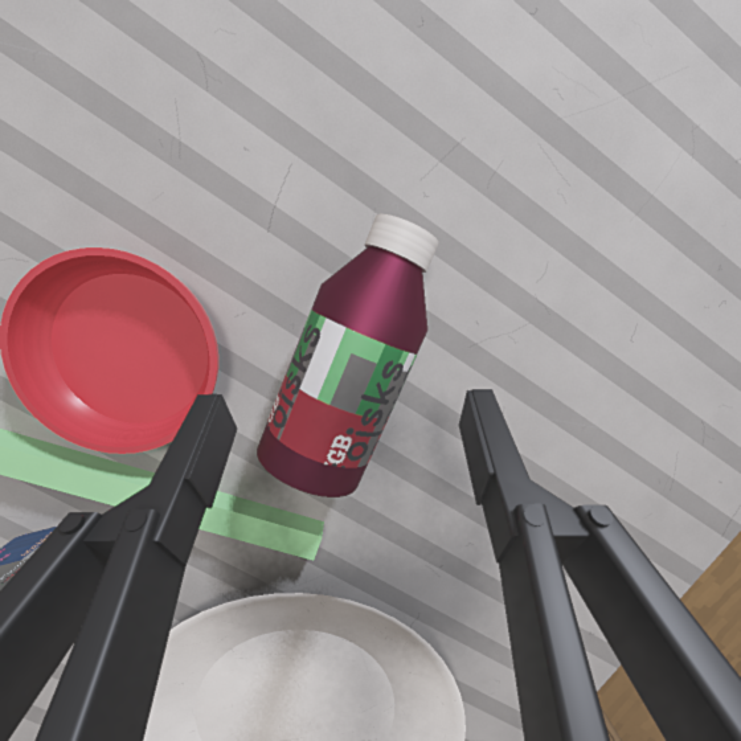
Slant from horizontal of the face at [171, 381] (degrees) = 0
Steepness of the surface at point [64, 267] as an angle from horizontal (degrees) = 72
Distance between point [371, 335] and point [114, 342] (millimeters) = 137
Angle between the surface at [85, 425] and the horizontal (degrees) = 65
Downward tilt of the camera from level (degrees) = 79
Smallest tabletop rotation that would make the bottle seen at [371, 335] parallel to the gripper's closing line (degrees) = 66
